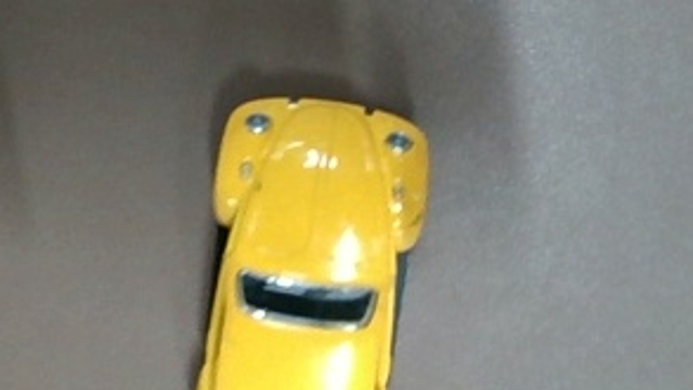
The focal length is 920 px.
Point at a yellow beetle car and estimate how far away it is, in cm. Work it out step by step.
Pixel: (322, 183)
Edge pixels: (213, 303), (394, 326)
Size in pixels = √((394 − 213)² + (326 − 303)²) = 182 px
True size ≈ 3.8 cm
Distance = focal length × true size ÷ size in pixels = 920 × 3.8 ÷ 182 = 19.2 cm
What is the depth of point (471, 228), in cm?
21.9
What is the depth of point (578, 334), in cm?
22.3
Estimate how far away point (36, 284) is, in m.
0.230
